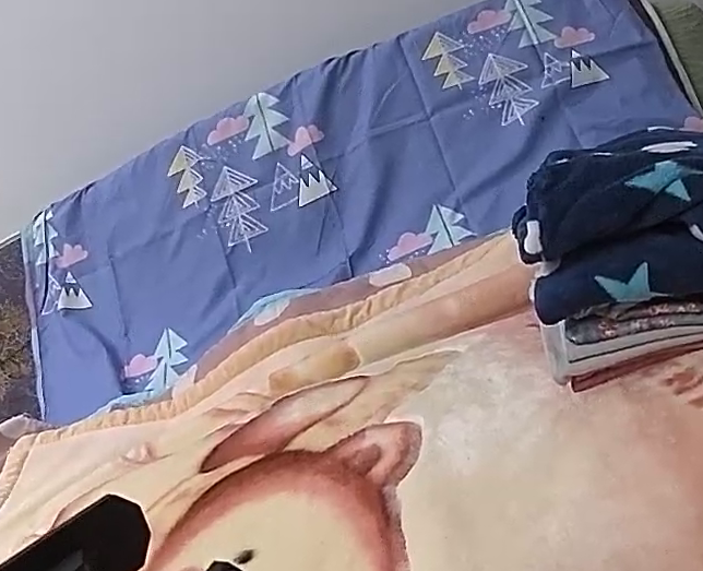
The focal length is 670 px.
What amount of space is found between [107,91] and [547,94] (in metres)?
0.987

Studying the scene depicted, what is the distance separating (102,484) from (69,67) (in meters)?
1.136

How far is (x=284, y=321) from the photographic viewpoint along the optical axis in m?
0.969

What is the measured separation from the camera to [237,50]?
4.725 feet

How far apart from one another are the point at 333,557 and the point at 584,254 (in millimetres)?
262

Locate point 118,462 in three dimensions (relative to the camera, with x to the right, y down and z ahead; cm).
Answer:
(-29.6, 20.2, 77.4)

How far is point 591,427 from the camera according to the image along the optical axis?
381mm

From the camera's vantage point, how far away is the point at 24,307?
141.5cm

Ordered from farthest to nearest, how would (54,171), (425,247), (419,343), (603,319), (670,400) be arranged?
(54,171) → (425,247) → (419,343) → (603,319) → (670,400)

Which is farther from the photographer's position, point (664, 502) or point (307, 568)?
point (307, 568)

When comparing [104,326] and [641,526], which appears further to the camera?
[104,326]

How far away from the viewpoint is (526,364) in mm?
517

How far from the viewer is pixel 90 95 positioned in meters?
1.471

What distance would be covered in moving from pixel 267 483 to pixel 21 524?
374 millimetres

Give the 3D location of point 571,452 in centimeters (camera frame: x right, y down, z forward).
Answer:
(12.6, 9.7, 36.6)

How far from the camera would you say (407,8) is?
1413 millimetres

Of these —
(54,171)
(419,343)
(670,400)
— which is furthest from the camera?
(54,171)

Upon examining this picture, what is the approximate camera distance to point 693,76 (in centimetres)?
122.3

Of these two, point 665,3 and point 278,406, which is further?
point 665,3

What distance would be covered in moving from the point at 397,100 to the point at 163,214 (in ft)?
1.738

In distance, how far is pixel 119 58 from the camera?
1452mm

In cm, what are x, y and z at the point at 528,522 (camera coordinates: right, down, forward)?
(9.1, 12.6, 33.1)

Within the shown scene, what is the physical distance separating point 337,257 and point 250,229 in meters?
0.192
